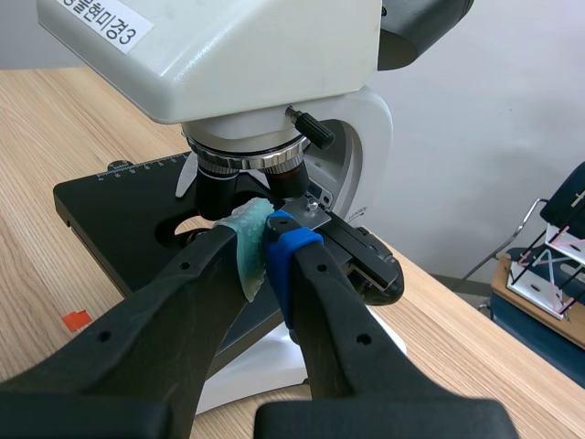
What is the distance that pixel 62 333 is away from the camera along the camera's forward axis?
32.1 cm

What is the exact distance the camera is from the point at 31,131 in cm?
52.9

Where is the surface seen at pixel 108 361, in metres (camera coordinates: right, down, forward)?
(-0.032, 0.024, 0.059)

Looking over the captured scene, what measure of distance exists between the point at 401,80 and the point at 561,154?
1.863 ft

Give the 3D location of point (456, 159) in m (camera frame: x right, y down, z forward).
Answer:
(0.532, -0.195, 1.198)

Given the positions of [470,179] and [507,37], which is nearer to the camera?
[507,37]

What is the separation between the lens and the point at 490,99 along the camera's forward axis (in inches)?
41.61

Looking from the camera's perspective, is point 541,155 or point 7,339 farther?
point 541,155

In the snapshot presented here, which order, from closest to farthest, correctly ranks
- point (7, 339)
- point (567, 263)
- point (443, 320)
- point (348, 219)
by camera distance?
point (348, 219)
point (7, 339)
point (443, 320)
point (567, 263)

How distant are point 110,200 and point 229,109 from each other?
0.12m

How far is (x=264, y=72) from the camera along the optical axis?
0.13 meters

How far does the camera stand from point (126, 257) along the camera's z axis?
0.18 meters

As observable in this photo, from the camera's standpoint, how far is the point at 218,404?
0.942 feet

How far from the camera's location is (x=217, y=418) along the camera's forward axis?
302mm

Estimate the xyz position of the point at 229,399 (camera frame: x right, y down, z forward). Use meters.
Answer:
(-0.057, 0.150, 0.293)

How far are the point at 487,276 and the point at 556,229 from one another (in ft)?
1.70

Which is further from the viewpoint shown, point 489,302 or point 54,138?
point 489,302

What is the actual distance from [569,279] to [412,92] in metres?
0.72

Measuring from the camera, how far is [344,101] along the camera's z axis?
0.18 m

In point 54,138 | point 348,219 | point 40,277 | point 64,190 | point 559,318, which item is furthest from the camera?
point 559,318

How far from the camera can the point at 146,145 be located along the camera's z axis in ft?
1.89

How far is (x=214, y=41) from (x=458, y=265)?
151.9 centimetres

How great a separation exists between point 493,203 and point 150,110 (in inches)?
54.10
